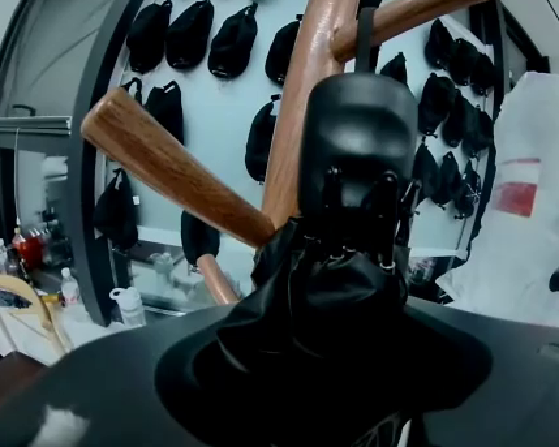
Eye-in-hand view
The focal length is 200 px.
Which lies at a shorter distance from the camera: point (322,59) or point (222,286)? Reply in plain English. The closer one is point (322,59).
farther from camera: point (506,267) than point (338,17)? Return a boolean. true
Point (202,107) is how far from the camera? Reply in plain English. Approximately 56.9 cm.
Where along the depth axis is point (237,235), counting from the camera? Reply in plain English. 9.3 cm, roughly.
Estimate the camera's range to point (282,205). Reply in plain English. 10.4 cm, roughly.
